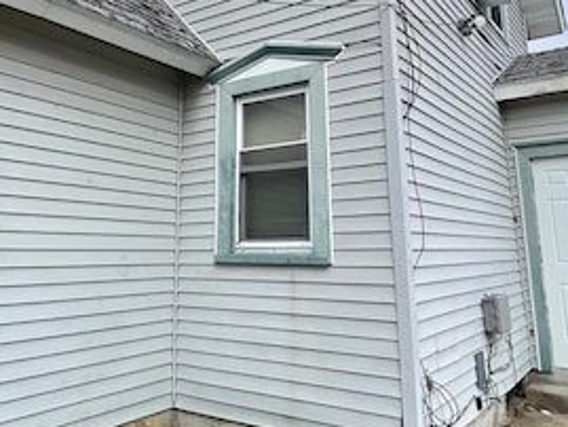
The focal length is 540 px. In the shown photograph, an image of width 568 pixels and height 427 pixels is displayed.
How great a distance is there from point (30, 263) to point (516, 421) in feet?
15.0

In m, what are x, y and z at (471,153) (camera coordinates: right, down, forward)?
(1.83, -0.64, 5.39)

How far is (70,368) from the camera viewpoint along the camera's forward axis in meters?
3.89

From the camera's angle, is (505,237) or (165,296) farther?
(505,237)

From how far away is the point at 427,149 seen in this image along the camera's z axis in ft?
14.0

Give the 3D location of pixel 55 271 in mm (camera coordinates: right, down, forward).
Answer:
(-1600, 370, 3793)

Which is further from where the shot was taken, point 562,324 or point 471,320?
point 562,324

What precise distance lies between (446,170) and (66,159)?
10.1 feet

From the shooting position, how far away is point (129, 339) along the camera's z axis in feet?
14.3

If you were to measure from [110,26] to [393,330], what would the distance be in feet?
9.52

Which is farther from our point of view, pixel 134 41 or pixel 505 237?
pixel 505 237

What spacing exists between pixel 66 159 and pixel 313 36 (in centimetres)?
212

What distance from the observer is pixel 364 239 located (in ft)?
12.8

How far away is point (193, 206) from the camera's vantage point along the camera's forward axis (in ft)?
15.7

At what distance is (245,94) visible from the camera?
4.54 metres

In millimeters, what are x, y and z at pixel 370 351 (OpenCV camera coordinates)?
(561, 872, 3860)

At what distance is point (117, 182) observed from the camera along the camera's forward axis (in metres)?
4.26

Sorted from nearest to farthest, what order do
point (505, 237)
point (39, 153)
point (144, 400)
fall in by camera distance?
point (39, 153), point (144, 400), point (505, 237)

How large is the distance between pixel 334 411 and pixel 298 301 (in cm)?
75

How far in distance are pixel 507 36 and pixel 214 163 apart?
5.05 meters

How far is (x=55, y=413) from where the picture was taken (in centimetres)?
379

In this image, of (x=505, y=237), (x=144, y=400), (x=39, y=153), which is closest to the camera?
(x=39, y=153)

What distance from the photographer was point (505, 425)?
5388 millimetres
